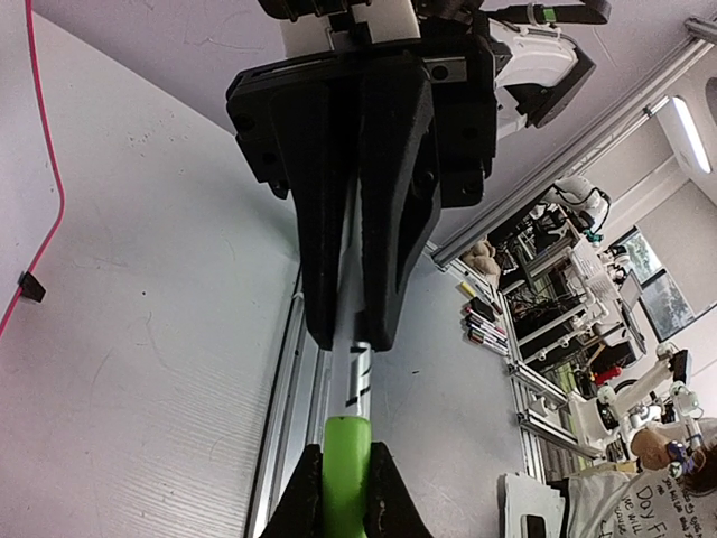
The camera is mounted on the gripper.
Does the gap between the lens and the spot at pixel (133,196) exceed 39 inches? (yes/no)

No

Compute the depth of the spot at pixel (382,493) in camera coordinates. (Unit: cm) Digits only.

6.8

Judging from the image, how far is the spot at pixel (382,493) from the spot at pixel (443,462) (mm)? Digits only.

484

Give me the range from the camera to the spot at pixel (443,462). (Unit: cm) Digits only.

47.4

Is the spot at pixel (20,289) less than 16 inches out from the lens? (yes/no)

Yes

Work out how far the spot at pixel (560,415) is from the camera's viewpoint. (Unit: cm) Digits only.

79.9

